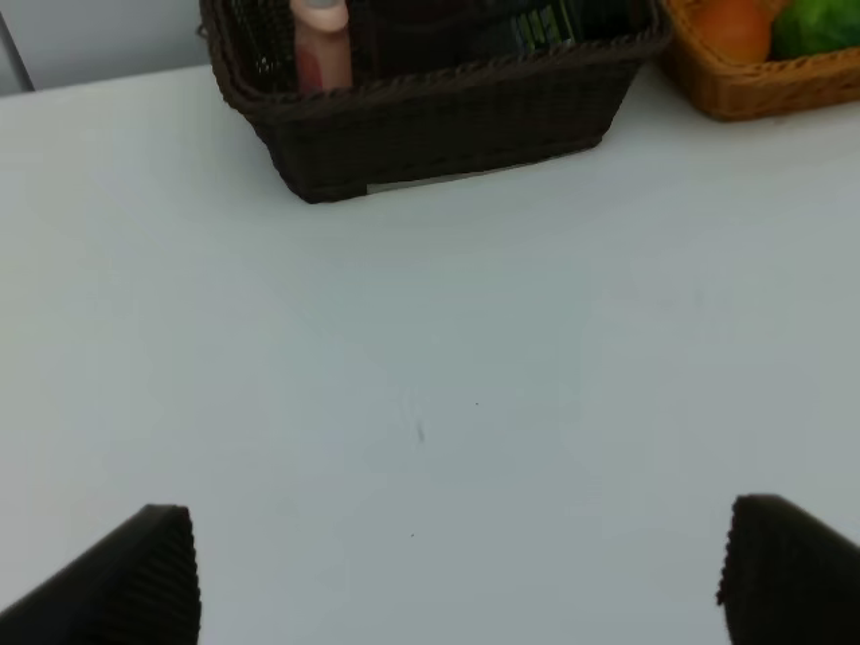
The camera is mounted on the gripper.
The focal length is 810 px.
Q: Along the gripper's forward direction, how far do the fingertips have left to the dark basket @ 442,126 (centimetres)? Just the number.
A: 44.4
